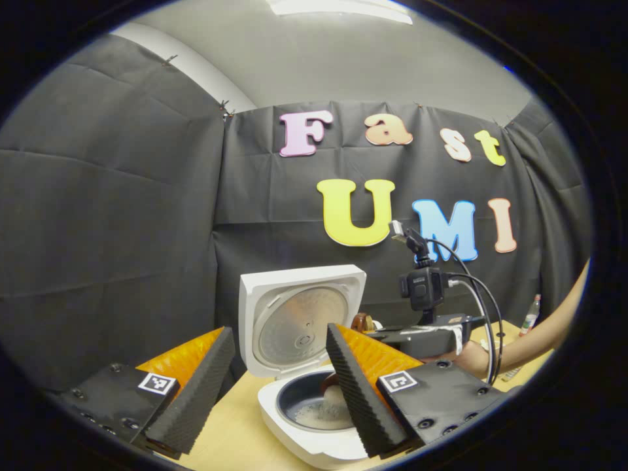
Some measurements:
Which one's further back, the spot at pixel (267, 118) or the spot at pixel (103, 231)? The spot at pixel (267, 118)
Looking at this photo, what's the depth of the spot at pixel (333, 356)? 0.122 meters
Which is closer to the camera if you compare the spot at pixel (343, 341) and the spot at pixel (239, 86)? The spot at pixel (343, 341)
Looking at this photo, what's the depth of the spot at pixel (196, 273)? 0.797 meters
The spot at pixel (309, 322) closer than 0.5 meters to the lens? Yes
